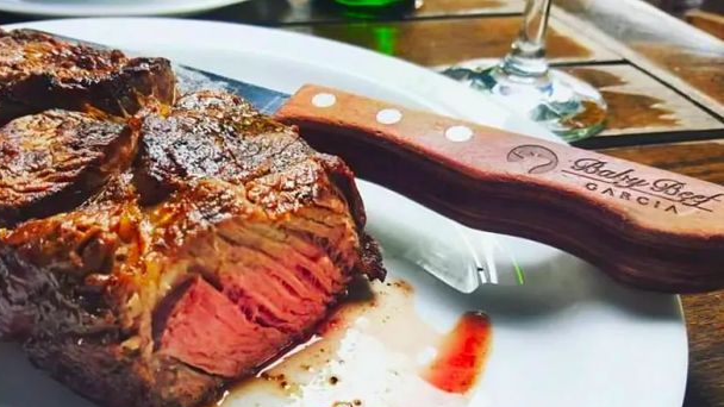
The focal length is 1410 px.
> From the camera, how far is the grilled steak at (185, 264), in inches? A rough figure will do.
It's roughly 14 in from the lens.
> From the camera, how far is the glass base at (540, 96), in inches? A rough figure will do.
It's roughly 21 in from the lens.
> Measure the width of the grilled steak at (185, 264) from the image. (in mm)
Probably around 92 mm.
